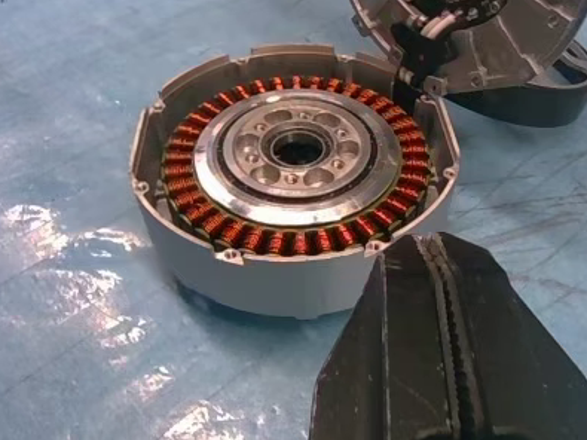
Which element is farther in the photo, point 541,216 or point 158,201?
point 541,216

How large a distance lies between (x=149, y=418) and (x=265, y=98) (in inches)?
3.90

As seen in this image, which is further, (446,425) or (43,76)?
(43,76)

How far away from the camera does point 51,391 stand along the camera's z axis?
6.25 inches

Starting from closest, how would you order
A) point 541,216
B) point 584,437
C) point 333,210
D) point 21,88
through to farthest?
point 584,437 < point 333,210 < point 541,216 < point 21,88

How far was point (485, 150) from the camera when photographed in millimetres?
210

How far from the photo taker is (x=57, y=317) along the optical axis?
17.2 centimetres

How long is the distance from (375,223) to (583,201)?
86 mm

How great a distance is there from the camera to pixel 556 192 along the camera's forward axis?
0.196m

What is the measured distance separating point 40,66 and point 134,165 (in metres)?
0.115

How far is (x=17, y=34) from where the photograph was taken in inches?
10.33

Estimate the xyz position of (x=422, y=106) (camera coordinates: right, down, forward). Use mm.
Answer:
(41, -36, 185)

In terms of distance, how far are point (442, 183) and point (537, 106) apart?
68 mm

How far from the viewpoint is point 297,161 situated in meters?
0.181

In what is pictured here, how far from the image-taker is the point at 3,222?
195 mm

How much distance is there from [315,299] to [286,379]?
2.4cm

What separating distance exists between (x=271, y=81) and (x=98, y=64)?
3.50 inches

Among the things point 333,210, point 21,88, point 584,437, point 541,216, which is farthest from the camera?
point 21,88

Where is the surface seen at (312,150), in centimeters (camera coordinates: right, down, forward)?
(0.6, -2.1, 18.3)

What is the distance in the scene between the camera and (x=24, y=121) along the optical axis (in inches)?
8.91

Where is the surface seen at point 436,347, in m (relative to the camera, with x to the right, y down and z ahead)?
(0.017, 0.015, 0.070)

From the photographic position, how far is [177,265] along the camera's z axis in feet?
0.525

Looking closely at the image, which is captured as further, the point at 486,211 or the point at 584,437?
the point at 486,211
